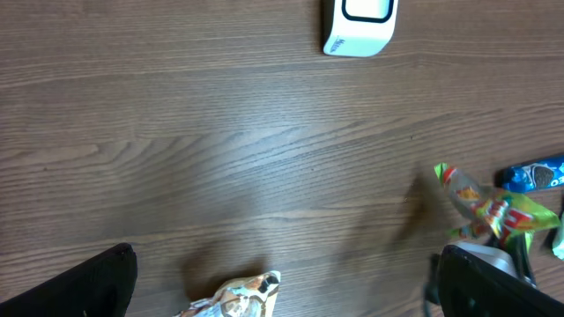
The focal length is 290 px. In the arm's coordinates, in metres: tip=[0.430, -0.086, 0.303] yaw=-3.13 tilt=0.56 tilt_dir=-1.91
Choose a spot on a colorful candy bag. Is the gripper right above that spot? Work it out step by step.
Colorful candy bag: at (504, 214)
Going straight down, the gripper lands at: (235, 197)
Gap right in the picture ≈ 0.299 m
Gap up in the picture ≈ -0.011 m
Picture right, in the arm's axes = (cos(yaw), sin(yaw)) = (cos(-3.13), sin(-3.13)) = (-1.000, -0.012)
Picture up, in the arm's axes = (-sin(yaw), cos(yaw)) = (0.012, -1.000)
Move = gap right × picture right + gap up × picture up = 0.299 × (-1.000, -0.012) + (-0.011) × (0.012, -1.000) = (-0.299, 0.007) m
New position = tip + move = (0.430, -0.086) + (-0.299, 0.007) = (0.131, -0.079) m
Length of the move = √((-0.299)² + 0.007²) = 0.299 m
Lined up (within 0.02 m)? 0.299 ≥ 0.02, so no
